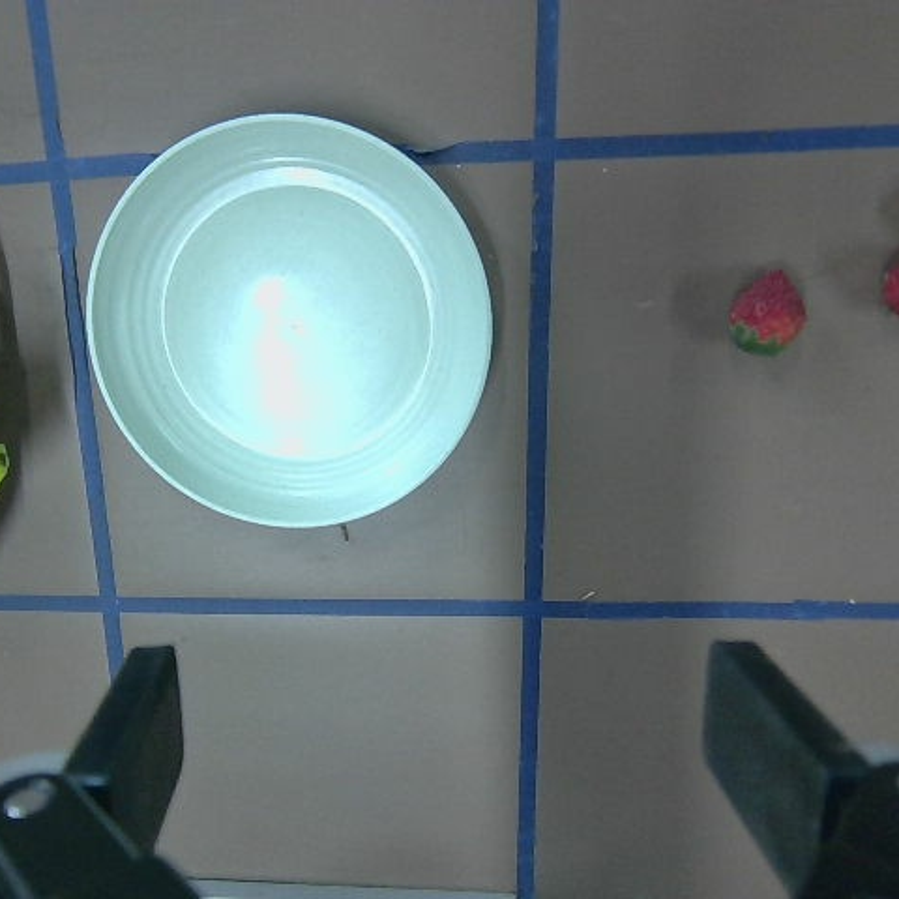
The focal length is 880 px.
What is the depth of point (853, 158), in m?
0.402
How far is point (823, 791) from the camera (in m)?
0.107
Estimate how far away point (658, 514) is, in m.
0.457
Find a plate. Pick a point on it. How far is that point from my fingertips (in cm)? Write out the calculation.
Where the fingertips would meet: at (441, 659), depth ≈ 15.9 cm
Plate: at (291, 308), depth ≈ 43.5 cm
Forward = object depth − fingertip depth = 43.5 − 15.9 = 27.6 cm
Right of the fingertips ≈ -5.5 cm
Down from the fingertips ≈ -10.8 cm
Straight-line distance = √(forward² + right² + down²) = √(27.6² + (-5.5)² + (-10.8)²) = 30.1 cm
